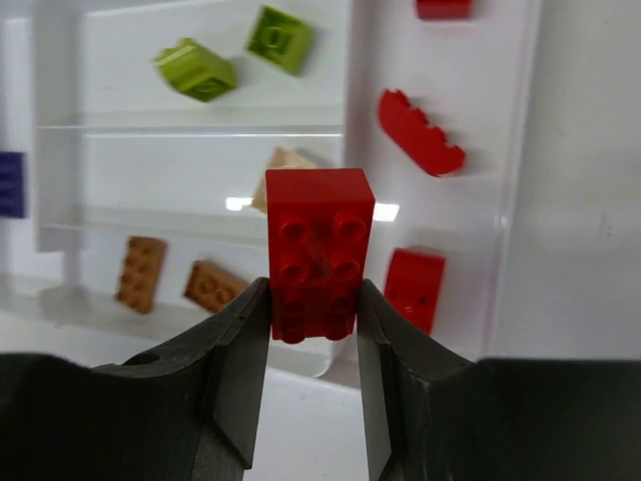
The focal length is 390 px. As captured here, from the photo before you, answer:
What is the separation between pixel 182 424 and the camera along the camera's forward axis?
2.38 inches

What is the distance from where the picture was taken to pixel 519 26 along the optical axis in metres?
0.230

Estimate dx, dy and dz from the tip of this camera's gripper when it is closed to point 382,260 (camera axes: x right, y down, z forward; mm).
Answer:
(42, -4, 118)

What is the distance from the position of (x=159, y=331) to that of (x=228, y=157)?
16.0 centimetres

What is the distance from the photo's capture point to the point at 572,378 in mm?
33

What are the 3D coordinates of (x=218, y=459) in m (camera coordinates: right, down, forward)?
(-0.023, 0.046, 0.080)

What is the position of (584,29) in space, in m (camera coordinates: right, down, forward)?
(0.145, -0.118, 0.220)

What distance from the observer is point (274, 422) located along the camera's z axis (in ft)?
1.011

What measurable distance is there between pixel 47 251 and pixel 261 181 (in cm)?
21.1

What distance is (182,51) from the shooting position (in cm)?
25.1

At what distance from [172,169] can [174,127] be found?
0.033 meters

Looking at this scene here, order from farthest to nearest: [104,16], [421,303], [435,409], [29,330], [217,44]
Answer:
[29,330], [104,16], [217,44], [421,303], [435,409]

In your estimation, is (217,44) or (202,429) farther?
(217,44)

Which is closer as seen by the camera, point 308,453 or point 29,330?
point 308,453

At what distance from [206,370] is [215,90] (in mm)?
259

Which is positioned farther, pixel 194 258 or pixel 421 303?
pixel 194 258

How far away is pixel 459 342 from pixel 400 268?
70mm

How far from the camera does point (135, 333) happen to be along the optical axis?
343mm

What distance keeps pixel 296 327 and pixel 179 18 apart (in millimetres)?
279

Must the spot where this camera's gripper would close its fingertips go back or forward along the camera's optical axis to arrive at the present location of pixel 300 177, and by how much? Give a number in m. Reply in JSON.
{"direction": "back", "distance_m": 0.027}

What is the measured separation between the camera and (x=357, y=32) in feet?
0.789

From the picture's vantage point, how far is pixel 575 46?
22.2cm

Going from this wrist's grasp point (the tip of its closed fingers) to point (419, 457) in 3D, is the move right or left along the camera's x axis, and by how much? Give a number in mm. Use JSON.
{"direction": "right", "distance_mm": 19}

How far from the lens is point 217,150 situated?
0.986 feet

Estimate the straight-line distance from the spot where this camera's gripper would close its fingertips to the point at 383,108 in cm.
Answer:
12.7

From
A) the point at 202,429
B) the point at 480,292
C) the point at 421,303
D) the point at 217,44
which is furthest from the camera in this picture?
the point at 217,44

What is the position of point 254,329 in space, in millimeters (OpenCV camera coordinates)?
(-21, 26, 112)
